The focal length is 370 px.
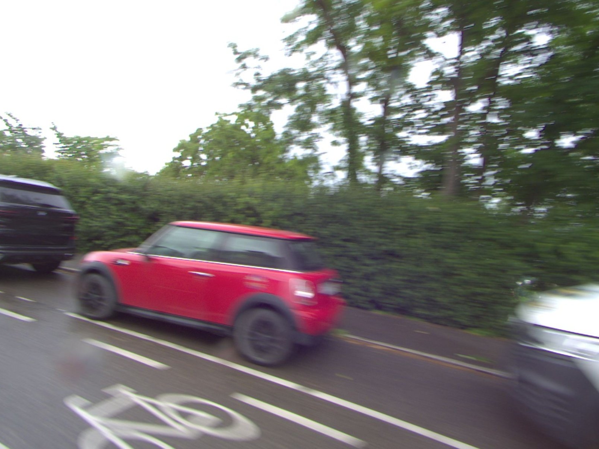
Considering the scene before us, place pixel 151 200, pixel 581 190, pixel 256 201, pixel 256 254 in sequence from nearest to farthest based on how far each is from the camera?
pixel 256 254 < pixel 581 190 < pixel 256 201 < pixel 151 200

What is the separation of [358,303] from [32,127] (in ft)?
54.4

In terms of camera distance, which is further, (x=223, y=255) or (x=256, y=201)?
(x=256, y=201)

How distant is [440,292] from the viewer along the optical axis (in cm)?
669

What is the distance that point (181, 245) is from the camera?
4518 millimetres

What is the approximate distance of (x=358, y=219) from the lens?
731 cm

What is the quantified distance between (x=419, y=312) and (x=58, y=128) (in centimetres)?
1754

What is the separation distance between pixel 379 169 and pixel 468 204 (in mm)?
4381

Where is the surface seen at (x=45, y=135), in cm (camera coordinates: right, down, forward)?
(-1285, -432, 1882)

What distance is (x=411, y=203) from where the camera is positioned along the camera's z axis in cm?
725

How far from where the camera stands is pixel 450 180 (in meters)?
7.74

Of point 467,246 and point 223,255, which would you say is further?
point 467,246

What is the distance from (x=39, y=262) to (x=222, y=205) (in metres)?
3.86

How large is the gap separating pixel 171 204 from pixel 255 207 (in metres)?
2.38

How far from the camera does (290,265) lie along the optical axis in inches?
157

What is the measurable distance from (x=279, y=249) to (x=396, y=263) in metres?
3.68

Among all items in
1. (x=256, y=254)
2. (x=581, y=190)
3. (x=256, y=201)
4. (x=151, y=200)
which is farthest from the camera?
(x=151, y=200)

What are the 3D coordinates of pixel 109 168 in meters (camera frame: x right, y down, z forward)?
(-5.91, -1.68, 11.54)

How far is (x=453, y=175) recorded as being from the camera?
7.67 metres

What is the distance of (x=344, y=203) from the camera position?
7.70 meters

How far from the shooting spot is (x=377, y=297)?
23.9 ft

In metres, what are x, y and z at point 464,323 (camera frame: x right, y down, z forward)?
(2.97, 1.72, 6.62)

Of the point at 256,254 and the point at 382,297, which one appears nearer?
the point at 256,254
